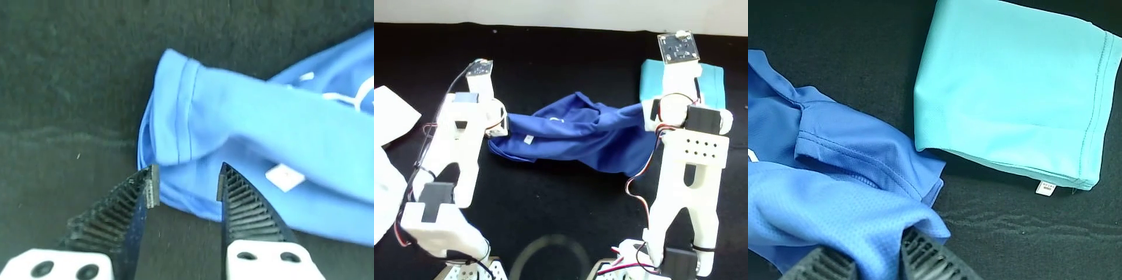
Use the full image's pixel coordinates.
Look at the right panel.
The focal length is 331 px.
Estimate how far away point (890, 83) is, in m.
0.295
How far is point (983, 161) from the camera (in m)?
0.267
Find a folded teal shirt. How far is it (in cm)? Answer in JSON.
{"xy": [1017, 95], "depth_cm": 28.2}
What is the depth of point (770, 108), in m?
0.262
